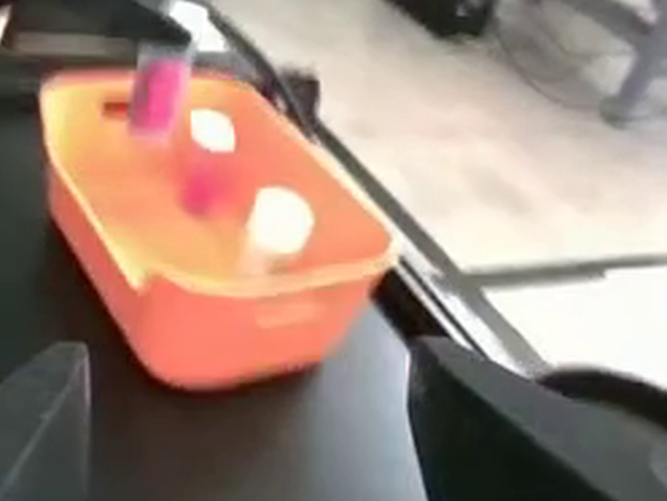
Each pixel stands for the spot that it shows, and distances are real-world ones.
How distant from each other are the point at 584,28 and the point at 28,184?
3.470 metres

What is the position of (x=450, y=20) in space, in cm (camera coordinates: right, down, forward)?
(42.4, -86.7, 339.3)

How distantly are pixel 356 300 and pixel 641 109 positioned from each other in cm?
310.8

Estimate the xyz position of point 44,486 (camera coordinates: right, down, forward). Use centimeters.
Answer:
(-2.7, 2.2, 7.9)

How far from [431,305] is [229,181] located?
148mm

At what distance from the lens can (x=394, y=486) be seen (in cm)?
43.5

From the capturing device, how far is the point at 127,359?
0.445m

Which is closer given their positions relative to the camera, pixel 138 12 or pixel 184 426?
pixel 138 12

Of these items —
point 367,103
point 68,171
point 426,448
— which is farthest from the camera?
point 367,103

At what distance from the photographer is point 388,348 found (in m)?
0.521

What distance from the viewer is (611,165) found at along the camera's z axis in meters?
2.916

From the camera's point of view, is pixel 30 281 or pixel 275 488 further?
pixel 30 281

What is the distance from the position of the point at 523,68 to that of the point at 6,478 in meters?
3.479

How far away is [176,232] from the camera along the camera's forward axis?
542mm

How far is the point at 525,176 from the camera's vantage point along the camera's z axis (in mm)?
2696

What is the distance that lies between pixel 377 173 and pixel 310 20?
1.035 metres

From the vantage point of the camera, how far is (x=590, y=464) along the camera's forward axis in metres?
0.076

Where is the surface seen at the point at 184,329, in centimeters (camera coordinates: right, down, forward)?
(-7.0, 3.7, 40.3)

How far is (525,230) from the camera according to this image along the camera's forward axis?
2.443 metres

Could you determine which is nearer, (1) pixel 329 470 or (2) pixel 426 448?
(2) pixel 426 448

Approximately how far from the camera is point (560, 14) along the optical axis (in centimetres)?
372.4

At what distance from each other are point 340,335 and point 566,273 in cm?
193.0

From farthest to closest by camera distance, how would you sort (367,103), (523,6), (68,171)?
(523,6), (367,103), (68,171)
